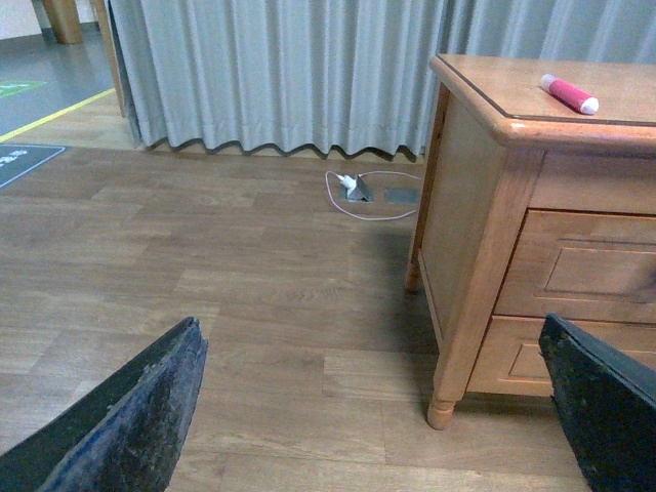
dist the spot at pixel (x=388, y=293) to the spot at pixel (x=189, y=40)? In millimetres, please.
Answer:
About 1148 millimetres.
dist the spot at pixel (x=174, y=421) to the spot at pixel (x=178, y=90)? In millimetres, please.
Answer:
About 1667 millimetres.
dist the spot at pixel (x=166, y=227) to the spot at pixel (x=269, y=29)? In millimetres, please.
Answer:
About 781 millimetres.
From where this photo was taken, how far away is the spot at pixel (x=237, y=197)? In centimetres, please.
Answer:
About 137.1 centimetres.
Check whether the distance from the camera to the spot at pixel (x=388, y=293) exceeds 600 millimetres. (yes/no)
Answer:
Yes.
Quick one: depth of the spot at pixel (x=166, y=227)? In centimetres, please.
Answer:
About 119.4 centimetres.
